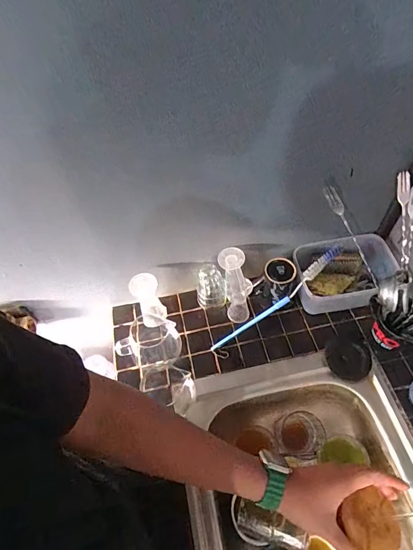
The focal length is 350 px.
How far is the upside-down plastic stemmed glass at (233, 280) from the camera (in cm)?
72.0
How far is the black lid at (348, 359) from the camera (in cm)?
67.7
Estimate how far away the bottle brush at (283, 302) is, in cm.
69.3
